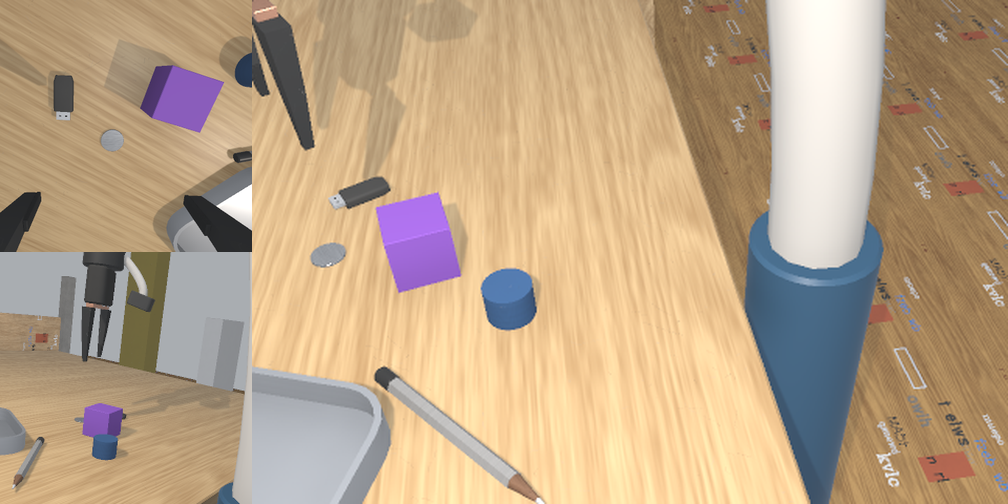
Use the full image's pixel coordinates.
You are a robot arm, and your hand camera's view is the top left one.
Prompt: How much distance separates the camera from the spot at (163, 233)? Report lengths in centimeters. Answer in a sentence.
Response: The z-distance from the camera to the spot at (163, 233) is 26 centimeters.

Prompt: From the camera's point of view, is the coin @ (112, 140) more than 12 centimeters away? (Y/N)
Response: Y

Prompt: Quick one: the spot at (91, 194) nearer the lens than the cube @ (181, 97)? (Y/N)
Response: N

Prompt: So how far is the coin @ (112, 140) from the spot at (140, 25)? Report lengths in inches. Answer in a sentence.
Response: The coin @ (112, 140) and the spot at (140, 25) sit about 5 inches from each other.

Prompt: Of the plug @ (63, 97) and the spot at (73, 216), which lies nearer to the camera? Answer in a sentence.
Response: Of the plug @ (63, 97) and the spot at (73, 216), the lower depth value goes to the plug @ (63, 97).

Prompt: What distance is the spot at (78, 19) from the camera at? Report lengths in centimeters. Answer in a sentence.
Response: The estimated depth of the spot at (78, 19) from the camera is 18 centimeters.

